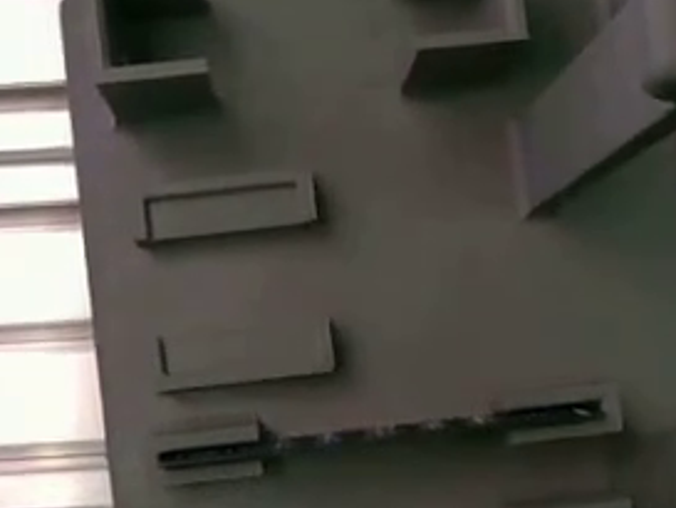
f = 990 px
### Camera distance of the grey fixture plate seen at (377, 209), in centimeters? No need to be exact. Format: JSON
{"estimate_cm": 32}

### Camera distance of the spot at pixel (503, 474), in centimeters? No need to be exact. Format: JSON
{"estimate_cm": 31}

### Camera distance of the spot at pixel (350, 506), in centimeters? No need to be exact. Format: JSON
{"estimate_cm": 31}

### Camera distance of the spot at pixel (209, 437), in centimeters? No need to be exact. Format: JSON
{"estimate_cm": 29}

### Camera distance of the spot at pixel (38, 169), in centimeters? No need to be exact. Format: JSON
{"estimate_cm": 33}

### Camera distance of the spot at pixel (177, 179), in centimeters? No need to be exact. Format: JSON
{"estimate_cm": 32}

